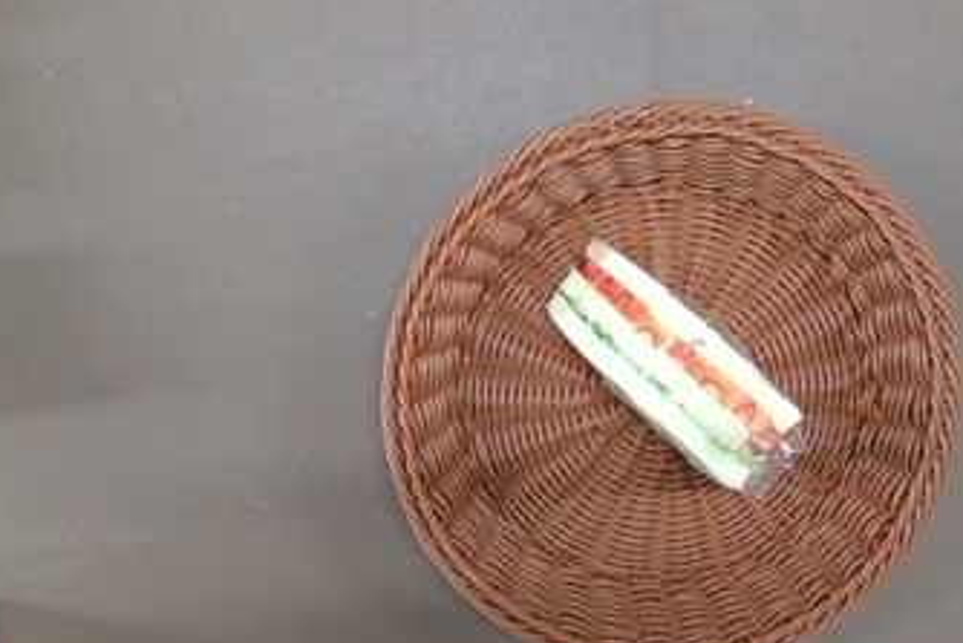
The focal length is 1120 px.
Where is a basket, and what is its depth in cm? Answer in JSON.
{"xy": [465, 506], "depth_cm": 60.0}
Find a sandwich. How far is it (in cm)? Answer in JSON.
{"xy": [673, 364], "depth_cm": 52.3}
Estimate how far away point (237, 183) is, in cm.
59.4
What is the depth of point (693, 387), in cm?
51.4
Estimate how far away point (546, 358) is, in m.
0.601
